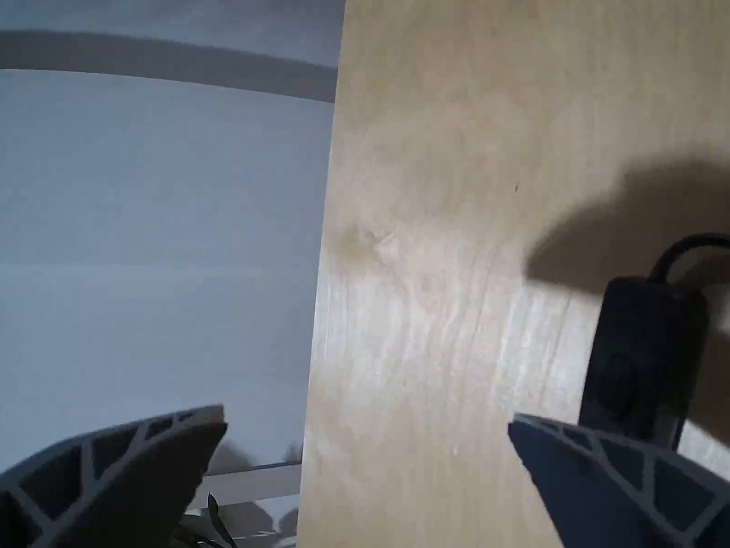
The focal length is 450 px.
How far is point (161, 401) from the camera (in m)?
1.452
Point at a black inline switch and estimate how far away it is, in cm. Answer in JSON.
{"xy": [652, 325], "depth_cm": 10.6}
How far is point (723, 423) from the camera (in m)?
0.104
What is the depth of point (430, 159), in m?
0.231
